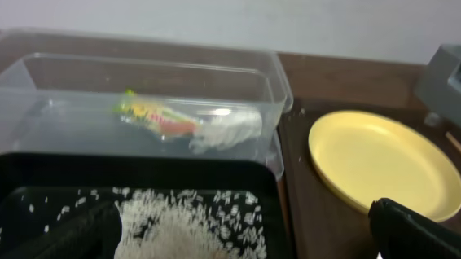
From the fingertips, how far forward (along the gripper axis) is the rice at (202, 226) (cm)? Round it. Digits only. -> 11
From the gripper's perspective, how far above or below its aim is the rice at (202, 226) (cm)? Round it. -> down 13
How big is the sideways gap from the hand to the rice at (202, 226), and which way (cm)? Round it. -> left 4
